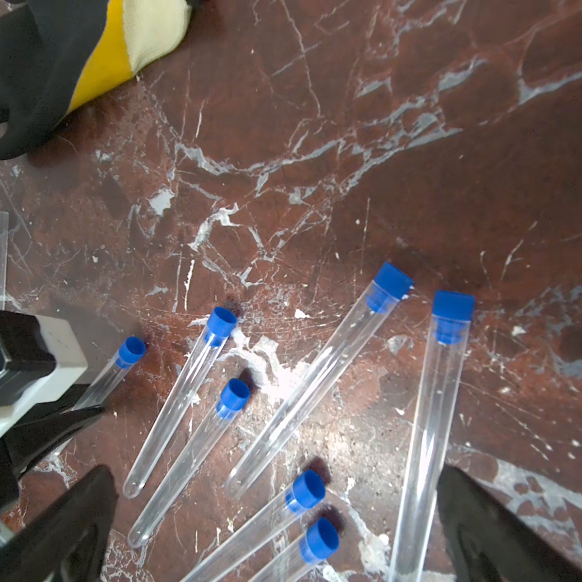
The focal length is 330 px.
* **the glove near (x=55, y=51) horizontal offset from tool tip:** Left: 15.3 cm
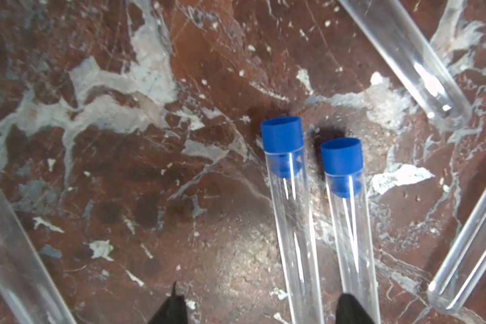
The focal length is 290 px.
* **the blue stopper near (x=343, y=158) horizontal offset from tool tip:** Right: 3.1 cm
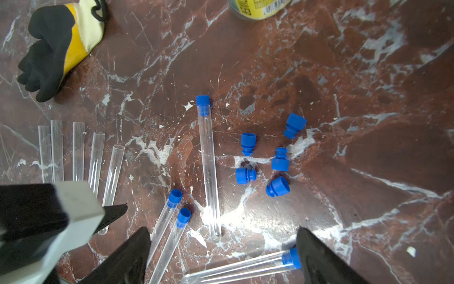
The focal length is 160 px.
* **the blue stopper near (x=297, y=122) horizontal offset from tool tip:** Right: 6.6 cm
